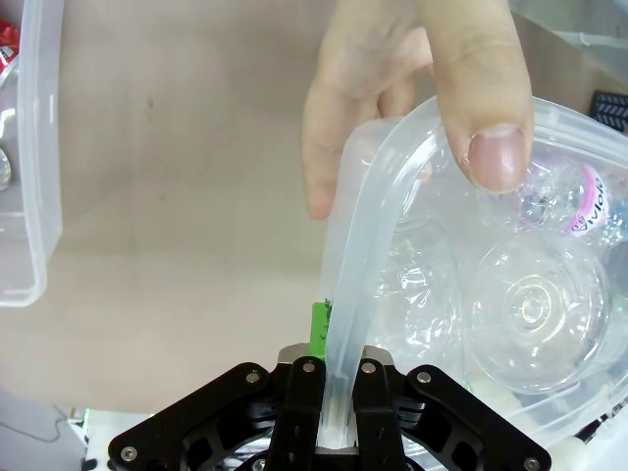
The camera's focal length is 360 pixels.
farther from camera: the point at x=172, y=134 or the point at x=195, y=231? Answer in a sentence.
The point at x=195, y=231 is the more distant one.
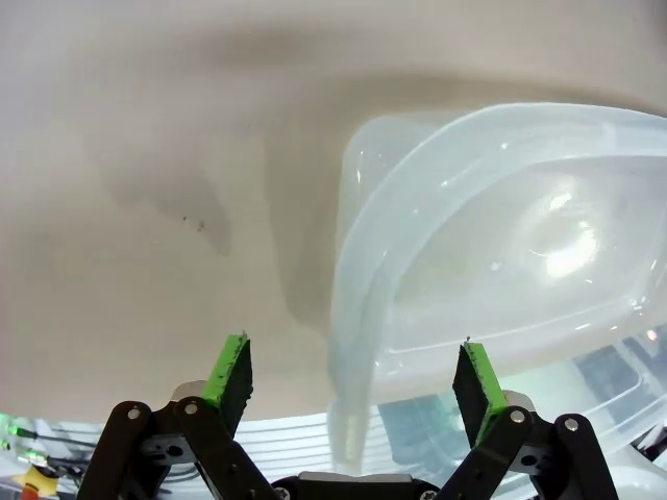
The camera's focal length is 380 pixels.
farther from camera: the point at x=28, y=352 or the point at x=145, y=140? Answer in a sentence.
The point at x=28, y=352 is the more distant one.
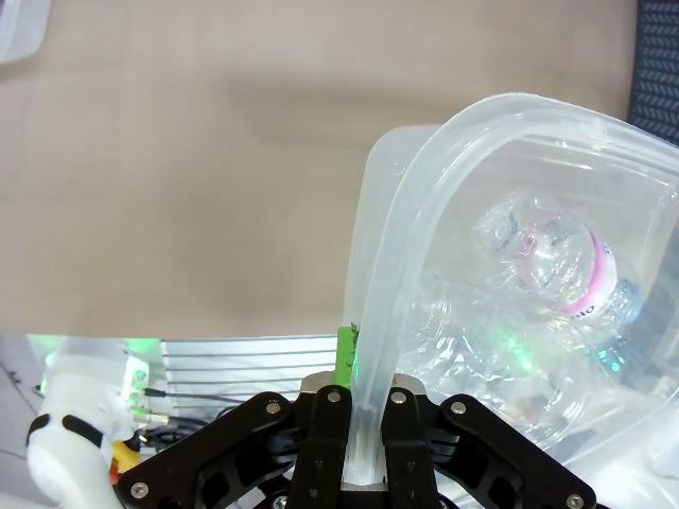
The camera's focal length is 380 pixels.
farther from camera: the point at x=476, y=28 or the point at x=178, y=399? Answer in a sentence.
The point at x=178, y=399 is the more distant one.
